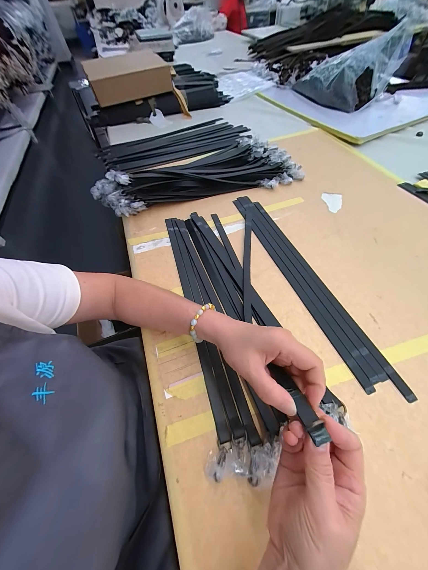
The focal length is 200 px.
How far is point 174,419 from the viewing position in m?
0.29

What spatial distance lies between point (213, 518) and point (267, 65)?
182.1 cm

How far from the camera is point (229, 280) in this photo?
0.42 m

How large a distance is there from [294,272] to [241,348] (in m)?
0.27

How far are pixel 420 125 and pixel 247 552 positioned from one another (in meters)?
1.26

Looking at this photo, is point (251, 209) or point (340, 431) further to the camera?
point (251, 209)

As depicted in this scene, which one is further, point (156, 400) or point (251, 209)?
point (251, 209)

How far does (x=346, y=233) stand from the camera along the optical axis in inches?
19.07

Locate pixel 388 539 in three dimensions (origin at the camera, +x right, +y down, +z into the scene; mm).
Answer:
(199, 290, 228)

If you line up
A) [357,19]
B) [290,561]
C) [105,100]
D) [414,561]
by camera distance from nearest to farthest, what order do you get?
[290,561] → [414,561] → [105,100] → [357,19]

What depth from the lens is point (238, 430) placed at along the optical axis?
0.898 feet

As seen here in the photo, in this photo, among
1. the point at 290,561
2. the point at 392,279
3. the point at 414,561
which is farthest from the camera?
the point at 392,279

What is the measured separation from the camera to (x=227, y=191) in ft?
1.94

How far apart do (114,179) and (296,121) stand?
89.8 cm

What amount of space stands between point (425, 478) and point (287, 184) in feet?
2.13

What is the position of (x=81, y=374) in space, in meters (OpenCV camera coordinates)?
(-0.151, 0.102, 0.228)

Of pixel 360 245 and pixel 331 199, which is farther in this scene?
pixel 331 199

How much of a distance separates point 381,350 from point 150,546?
1.664 ft

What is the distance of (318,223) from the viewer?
505 millimetres

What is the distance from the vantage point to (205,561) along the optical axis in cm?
21.9

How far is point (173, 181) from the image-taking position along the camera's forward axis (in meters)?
0.55

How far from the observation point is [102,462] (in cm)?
20.9

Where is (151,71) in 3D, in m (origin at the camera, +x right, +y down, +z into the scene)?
(-0.253, -0.863, 0.803)
